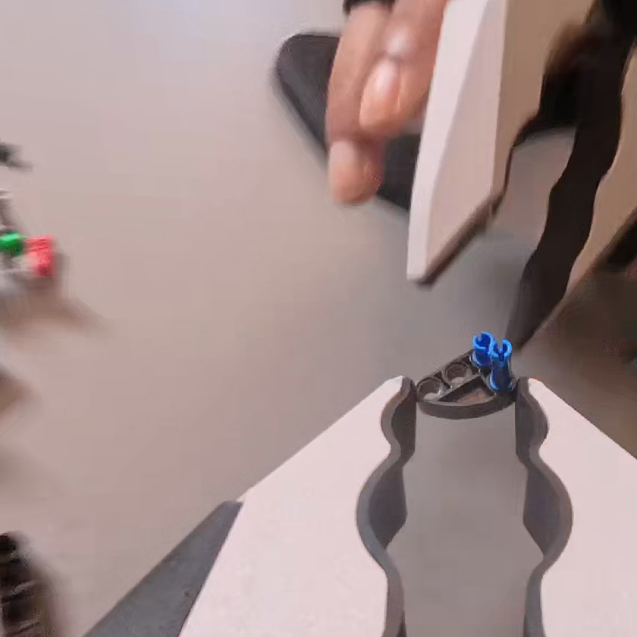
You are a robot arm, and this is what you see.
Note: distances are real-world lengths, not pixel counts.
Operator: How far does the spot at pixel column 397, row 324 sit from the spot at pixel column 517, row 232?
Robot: 0.125 m.
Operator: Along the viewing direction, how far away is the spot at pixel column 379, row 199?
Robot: 0.307 m.
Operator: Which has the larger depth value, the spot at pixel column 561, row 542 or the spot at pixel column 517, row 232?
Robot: The spot at pixel column 517, row 232.
